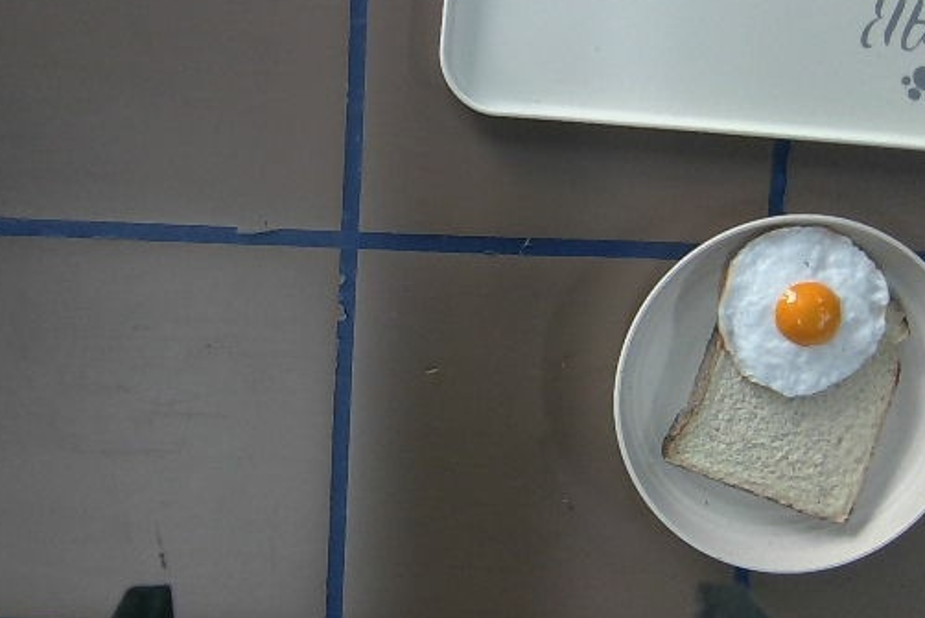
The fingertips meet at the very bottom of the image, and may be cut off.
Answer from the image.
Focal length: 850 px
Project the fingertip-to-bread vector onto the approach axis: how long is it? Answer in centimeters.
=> 31.2 centimeters
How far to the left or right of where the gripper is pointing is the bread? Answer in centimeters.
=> 22.7 centimeters to the right
